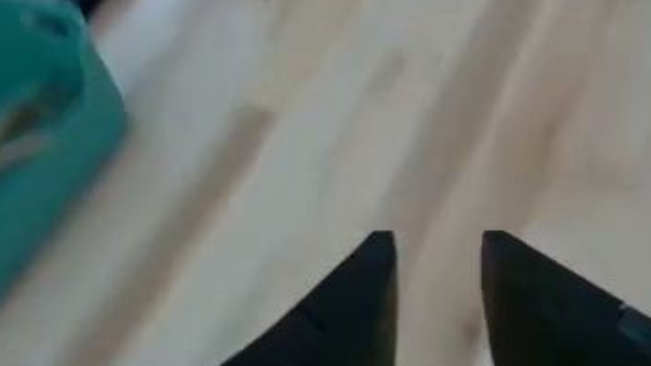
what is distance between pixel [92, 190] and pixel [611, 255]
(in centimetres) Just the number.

31.8

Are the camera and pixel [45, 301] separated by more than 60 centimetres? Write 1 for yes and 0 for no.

0

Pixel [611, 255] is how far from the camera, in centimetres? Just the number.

29.2

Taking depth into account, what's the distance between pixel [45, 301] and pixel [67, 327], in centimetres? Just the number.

2.6

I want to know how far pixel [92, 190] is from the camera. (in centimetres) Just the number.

40.9

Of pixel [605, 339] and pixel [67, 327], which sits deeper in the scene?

pixel [67, 327]

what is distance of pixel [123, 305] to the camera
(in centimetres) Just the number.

35.3

